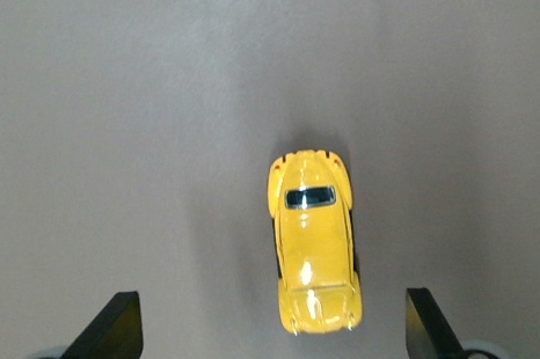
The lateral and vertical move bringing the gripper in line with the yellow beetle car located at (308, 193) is 1.3 centimetres to the right and 1.8 centimetres up.
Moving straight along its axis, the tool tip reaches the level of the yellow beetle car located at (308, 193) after 7.9 centimetres.
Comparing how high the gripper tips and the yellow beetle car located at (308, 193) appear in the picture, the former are lower.
